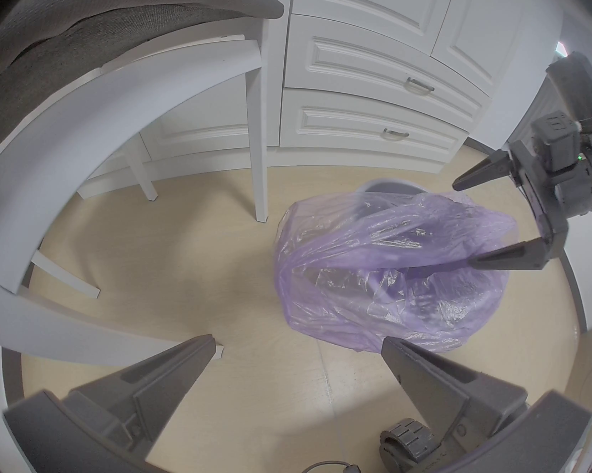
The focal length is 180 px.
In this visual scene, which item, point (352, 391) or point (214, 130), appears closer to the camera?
point (352, 391)

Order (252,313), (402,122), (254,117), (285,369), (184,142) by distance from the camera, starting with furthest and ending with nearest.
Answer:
(402,122), (184,142), (252,313), (285,369), (254,117)

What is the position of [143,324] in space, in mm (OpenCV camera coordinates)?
(-334, 188, 303)

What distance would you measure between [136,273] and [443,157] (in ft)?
3.910

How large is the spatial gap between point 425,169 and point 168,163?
1039 millimetres

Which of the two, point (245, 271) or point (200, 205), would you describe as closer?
point (245, 271)

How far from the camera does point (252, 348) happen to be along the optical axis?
31.8 centimetres

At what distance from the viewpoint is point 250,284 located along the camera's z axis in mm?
390

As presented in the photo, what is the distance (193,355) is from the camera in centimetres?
6.8

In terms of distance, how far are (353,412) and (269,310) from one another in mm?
276

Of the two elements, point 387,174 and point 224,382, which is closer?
point 224,382

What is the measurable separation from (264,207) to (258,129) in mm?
194

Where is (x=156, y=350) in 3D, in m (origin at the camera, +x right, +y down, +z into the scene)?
(-0.290, 0.231, 0.280)

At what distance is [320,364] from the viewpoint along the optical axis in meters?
0.314

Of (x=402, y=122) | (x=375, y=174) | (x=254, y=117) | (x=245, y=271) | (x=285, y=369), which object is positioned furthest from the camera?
(x=375, y=174)

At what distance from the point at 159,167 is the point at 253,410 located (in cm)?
70.7

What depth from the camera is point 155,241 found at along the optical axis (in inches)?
16.47

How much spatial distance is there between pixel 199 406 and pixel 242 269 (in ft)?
0.993

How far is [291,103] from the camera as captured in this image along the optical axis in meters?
0.441

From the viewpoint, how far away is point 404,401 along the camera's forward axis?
26.9cm

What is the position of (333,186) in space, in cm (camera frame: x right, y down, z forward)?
(12.5, -16.8, 60.1)

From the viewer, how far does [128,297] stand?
1.071 feet

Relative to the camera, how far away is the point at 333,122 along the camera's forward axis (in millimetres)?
509
